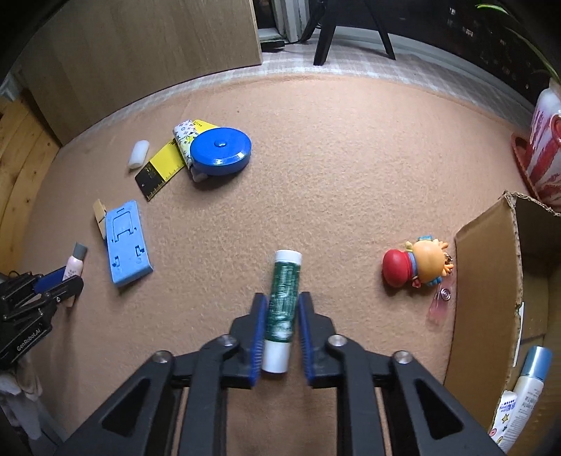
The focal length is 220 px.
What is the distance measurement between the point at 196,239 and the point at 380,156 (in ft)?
0.515

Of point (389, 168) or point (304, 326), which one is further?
point (389, 168)

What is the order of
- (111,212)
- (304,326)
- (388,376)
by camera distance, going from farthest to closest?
(111,212), (304,326), (388,376)

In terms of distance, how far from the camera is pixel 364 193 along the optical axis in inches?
5.65

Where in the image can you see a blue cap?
[536,363]

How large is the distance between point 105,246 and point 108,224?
28 millimetres

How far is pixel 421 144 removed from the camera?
153mm

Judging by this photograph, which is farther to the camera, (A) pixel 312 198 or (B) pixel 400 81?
(B) pixel 400 81

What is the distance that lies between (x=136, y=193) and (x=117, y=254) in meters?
0.068

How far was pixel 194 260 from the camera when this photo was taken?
14.3cm

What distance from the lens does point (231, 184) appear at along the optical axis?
0.521 ft

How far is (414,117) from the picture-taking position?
164 millimetres

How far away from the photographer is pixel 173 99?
0.220 meters

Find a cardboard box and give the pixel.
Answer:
[487,298]

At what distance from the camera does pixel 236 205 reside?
15.2 centimetres

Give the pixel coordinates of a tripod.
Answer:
(326,42)

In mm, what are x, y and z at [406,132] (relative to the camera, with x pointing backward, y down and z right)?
(-159, -105, 116)

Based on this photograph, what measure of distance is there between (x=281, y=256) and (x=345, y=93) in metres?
0.191

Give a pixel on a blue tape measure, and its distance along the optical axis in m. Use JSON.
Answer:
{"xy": [220, 150], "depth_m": 0.149}

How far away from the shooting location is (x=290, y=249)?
13.7cm

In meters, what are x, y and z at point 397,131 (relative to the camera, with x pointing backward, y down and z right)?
(-0.160, -0.104, 0.106)
